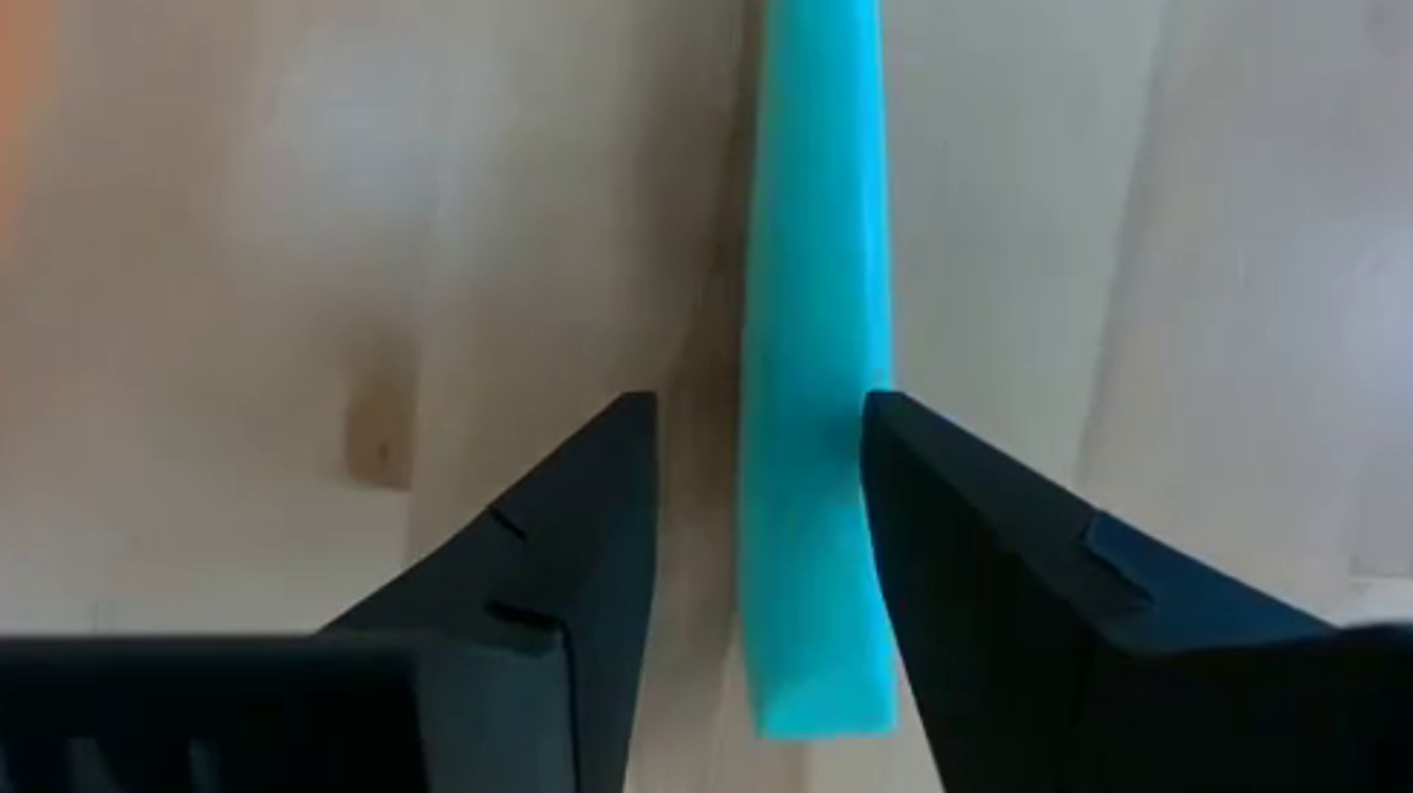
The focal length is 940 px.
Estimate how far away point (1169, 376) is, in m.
0.135
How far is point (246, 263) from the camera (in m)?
0.120
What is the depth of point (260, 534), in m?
0.123
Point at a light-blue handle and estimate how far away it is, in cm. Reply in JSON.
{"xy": [817, 321], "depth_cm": 11.1}
